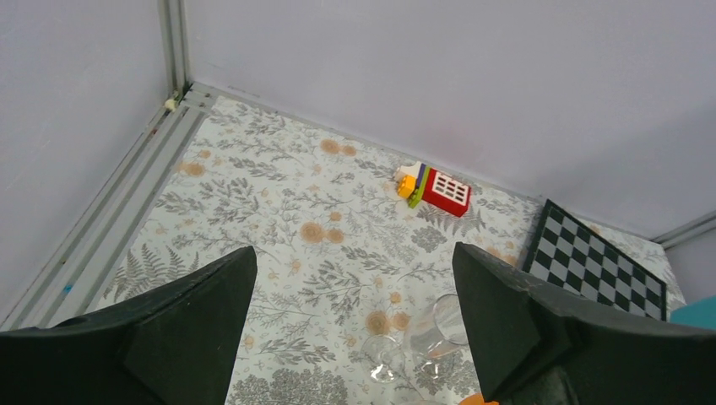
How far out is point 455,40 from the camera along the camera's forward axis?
1.913 ft

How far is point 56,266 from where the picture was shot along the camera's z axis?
0.485 metres

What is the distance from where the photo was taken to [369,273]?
60.3 cm

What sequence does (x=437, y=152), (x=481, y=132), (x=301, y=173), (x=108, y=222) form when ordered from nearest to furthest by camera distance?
(x=108, y=222) < (x=301, y=173) < (x=481, y=132) < (x=437, y=152)

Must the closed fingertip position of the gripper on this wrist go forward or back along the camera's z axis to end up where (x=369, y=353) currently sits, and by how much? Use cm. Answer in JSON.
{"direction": "forward", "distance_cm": 38.2}

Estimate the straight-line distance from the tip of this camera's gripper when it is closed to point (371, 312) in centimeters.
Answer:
44.4

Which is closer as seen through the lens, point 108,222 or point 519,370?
point 519,370

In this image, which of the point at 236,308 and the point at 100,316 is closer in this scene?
the point at 100,316

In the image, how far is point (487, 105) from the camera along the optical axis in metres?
0.674

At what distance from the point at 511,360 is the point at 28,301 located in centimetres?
59.0

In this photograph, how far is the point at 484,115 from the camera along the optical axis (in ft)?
2.273

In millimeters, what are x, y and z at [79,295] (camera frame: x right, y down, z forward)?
(-361, 115, 463)

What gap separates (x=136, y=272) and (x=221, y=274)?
1.528 ft

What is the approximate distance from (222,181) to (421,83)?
0.391m

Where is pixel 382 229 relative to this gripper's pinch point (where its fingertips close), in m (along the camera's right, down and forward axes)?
(0.043, 0.022, 0.511)

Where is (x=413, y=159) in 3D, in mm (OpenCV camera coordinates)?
(116, -101, 789)

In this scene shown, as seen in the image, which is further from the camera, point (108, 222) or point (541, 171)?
point (541, 171)

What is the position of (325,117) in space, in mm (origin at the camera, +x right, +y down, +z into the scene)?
(-71, -183, 750)

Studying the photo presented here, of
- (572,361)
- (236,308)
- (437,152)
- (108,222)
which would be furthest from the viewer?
(437,152)

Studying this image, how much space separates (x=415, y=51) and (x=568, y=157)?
0.397 metres

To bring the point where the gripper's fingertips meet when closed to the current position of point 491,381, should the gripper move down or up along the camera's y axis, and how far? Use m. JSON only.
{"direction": "down", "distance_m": 0.033}

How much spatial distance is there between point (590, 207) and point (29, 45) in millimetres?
1031

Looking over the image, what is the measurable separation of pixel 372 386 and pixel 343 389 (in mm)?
43

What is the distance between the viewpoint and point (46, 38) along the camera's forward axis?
38.3 centimetres

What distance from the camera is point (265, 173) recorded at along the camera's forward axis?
646 mm

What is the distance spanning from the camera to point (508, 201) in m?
0.812

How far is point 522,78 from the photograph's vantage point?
0.621m
